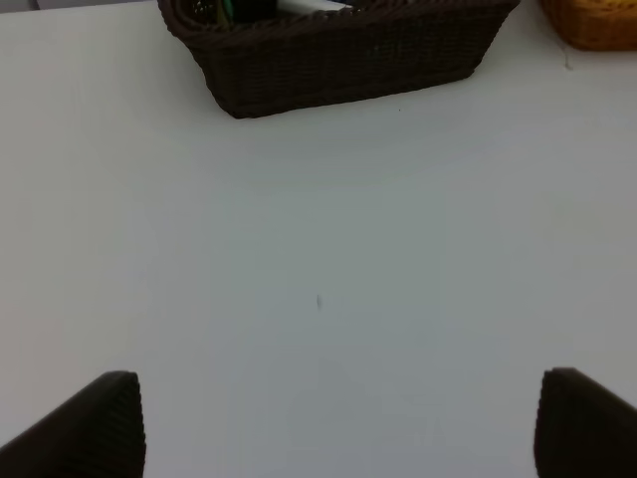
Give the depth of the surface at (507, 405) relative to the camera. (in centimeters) Roughly 37.6 centimeters
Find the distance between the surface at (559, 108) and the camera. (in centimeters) Roughly 54.3 centimeters
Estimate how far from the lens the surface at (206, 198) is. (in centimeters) Roughly 47.7 centimeters
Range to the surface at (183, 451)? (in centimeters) Roughly 36.0 centimeters
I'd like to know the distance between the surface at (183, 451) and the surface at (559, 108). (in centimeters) Roughly 42.3 centimeters
